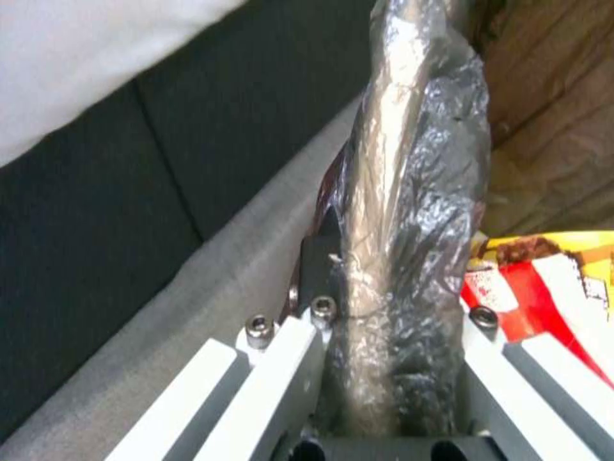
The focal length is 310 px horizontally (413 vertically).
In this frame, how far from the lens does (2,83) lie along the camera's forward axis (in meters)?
0.131

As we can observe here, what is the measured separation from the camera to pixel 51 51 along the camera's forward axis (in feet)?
0.453

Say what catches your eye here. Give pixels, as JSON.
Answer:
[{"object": "garbage", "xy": [543, 287]}, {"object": "trash bin", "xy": [410, 211]}]

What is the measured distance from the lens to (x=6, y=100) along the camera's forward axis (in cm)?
13.5
